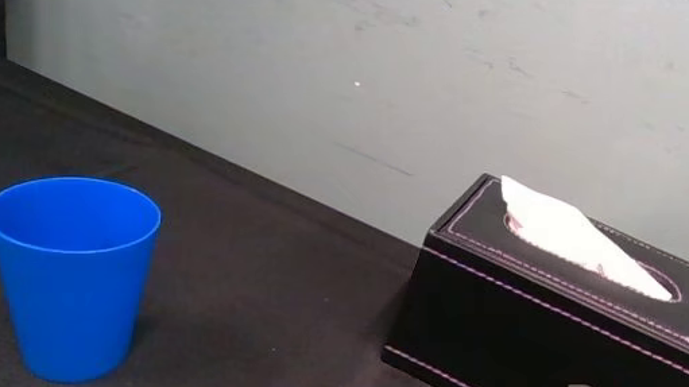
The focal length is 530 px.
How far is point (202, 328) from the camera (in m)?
0.304
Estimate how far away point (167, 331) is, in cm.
29.4
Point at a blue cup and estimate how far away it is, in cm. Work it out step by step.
Location: (73, 240)
Opposite edges: (74, 178), (74, 382)
Span in pixels = 382 − 178 = 204 px
Physical span ≈ 9.5 cm
Distance = focal length × physical span / span in pixels = 530 × 9.5 / 204 = 24.7 cm
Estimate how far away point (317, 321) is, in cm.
33.9
